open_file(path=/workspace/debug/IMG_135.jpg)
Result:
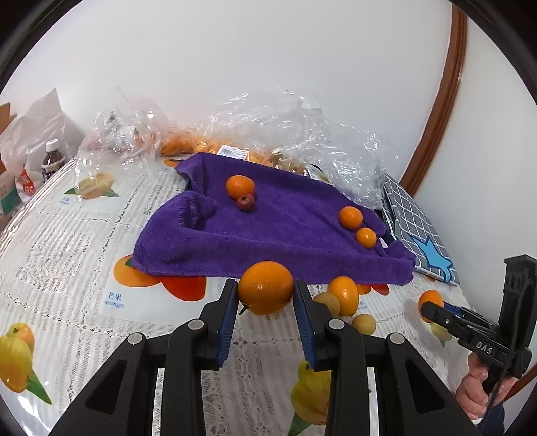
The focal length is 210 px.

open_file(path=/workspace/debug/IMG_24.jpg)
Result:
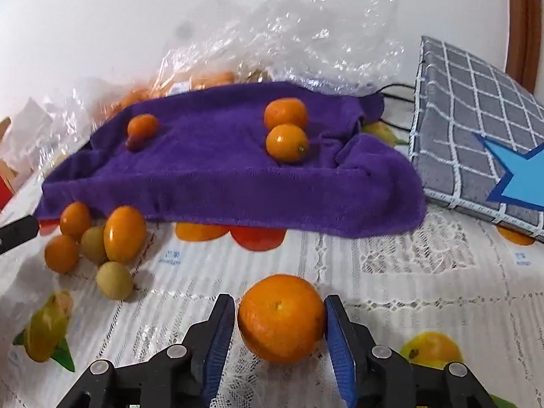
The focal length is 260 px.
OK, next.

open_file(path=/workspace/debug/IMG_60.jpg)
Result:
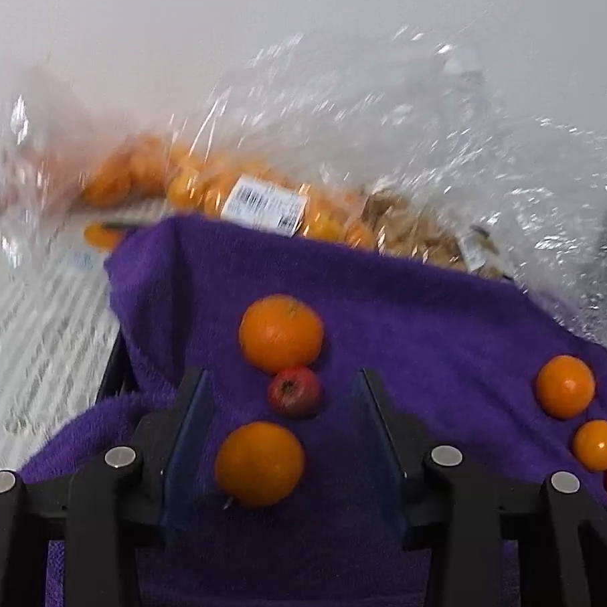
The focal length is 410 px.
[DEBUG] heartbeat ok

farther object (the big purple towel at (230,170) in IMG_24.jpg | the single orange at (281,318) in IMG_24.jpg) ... the big purple towel
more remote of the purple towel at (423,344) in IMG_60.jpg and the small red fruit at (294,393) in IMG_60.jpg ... the purple towel
